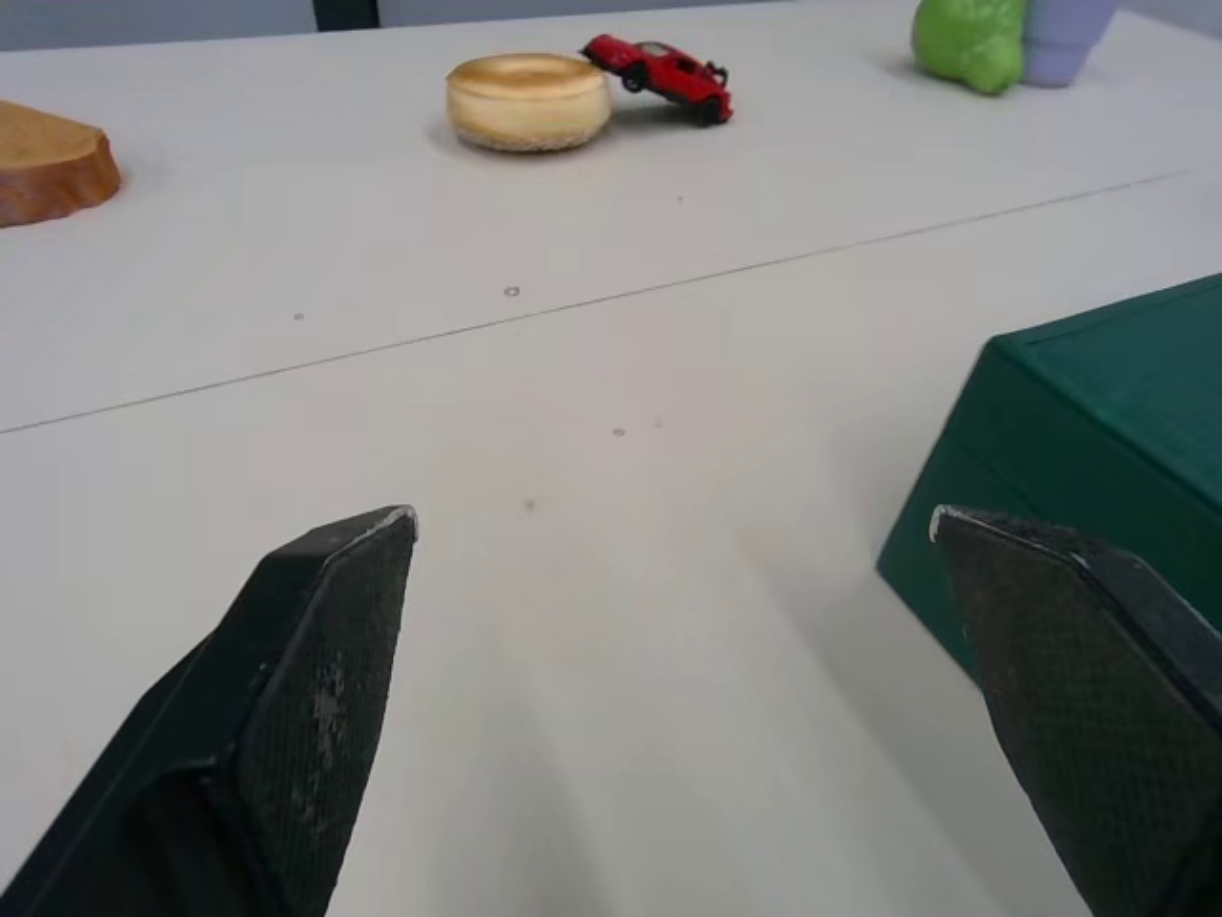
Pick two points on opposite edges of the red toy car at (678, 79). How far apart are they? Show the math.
Actual size ≈ 9.0 cm
Endpoints: (592, 40), (729, 103)
Apparent size = √((729 − 592)² + (103 − 40)²) = 151 px
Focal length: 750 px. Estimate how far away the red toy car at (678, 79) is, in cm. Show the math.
Depth = focal length × actual size ÷ apparent size = 750 × 9.0 ÷ 151 = 44.7 cm
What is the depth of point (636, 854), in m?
0.16
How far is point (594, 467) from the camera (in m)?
0.25
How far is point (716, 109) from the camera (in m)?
0.46
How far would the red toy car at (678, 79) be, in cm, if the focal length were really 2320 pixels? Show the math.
Depth = focal length × actual size ÷ apparent size = 2320 × 9.0 ÷ 151 = 138.3 cm
